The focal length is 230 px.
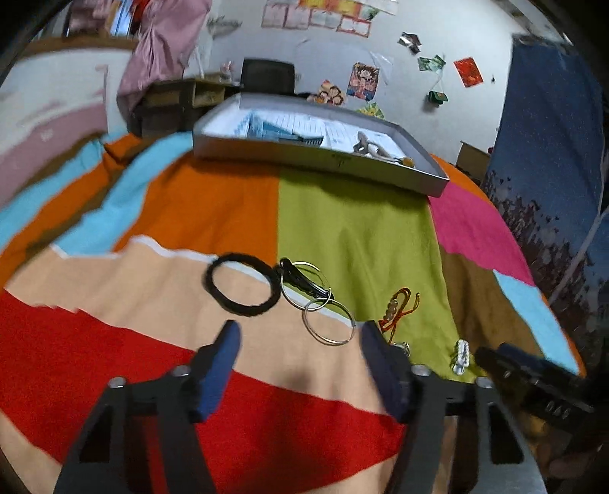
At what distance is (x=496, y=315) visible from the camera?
0.211m

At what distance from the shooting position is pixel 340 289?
205 millimetres

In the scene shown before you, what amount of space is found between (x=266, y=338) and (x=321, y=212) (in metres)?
0.150

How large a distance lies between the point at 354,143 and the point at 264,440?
393 millimetres

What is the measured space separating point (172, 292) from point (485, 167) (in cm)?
167.5

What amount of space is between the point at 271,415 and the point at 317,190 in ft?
0.754

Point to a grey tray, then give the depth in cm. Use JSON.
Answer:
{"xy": [323, 157], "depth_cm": 24.6}

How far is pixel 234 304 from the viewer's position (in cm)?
15.4

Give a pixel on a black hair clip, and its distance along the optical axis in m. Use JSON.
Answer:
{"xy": [304, 281], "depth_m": 0.193}

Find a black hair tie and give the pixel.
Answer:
(242,285)

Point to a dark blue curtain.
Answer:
[552,152]

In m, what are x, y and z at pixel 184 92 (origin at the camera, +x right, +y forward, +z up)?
(-0.520, 0.733, 0.769)

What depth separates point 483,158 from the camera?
105.6cm

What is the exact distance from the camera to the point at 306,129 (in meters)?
0.341

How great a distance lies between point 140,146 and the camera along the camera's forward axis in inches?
20.71

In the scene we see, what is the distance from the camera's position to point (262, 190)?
0.243 meters

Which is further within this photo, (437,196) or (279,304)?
(437,196)

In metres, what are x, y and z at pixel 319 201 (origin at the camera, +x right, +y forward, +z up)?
(0.021, 0.255, 0.070)

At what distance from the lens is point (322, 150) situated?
0.236 m

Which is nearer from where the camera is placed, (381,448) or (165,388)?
(165,388)

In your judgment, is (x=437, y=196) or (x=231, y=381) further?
(x=437, y=196)
